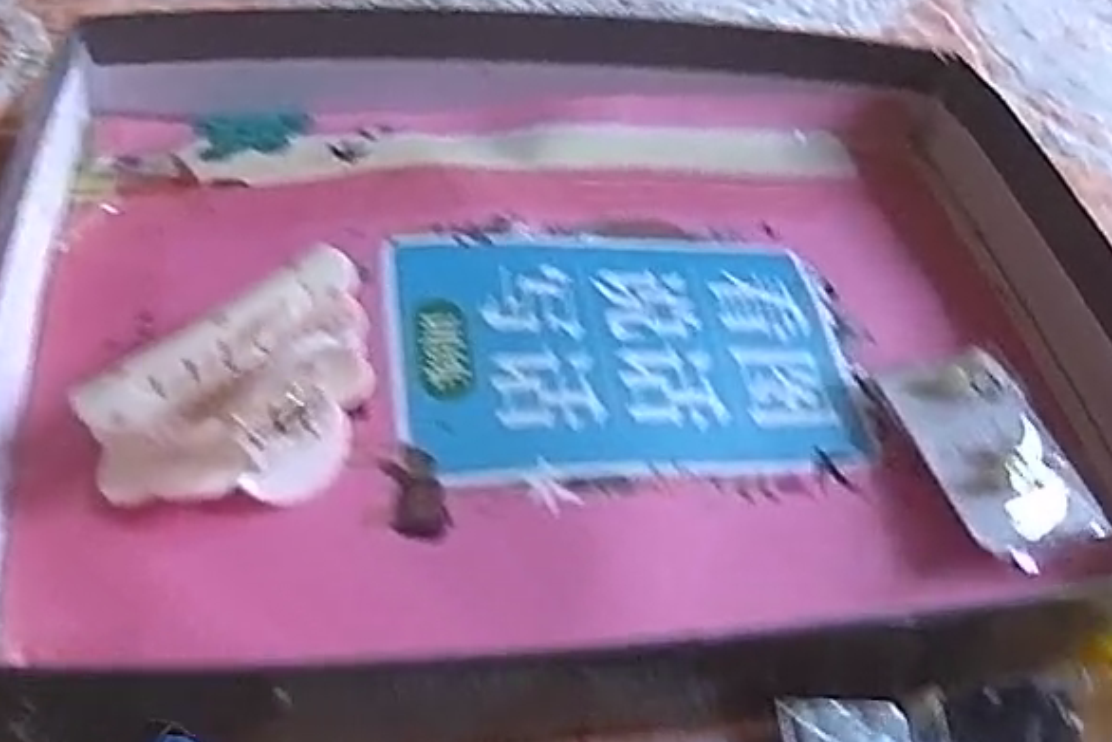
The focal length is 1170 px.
**With x increasing rightward, is the step dx from the image centre to the cream hair clip positive?**
no

**Moving the cream hair clip and the shallow box lid only sideways so that one eclipses the other as seen from the camera, which does the eclipsing, the cream hair clip or the shallow box lid?**
the cream hair clip

**If a scanner bar swept this photo starting at its right side, which would it pass over later, the cream hair clip or the shallow box lid?**
the cream hair clip

**Counting pixel columns from the left edge, does the shallow box lid come before the middle column?**
no

**Were the small earring card near x=993, y=452 exchanged with an item placed at the very middle of the picture, in which direction, left or right, would the small earring card near x=993, y=452 be carried?**
left

